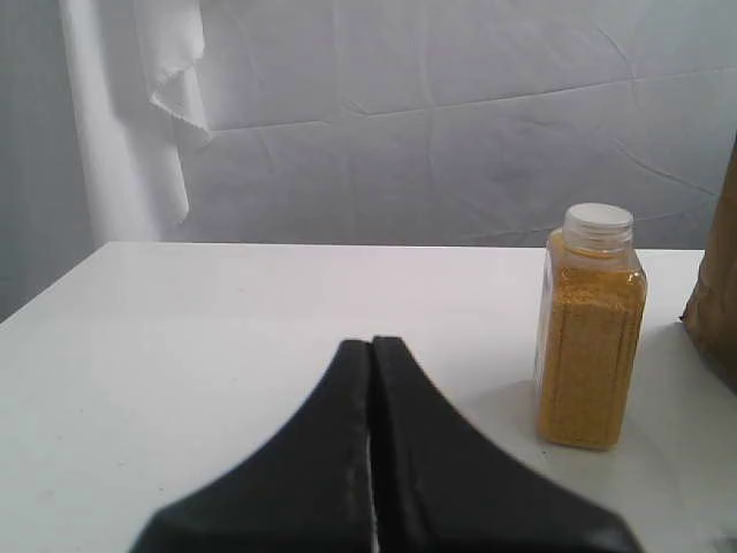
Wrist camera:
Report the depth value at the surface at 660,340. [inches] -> 19
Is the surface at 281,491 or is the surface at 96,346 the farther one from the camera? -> surface at 96,346
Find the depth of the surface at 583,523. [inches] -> 2
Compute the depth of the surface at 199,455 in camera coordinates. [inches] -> 15
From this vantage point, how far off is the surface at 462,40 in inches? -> 32
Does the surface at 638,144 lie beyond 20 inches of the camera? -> Yep
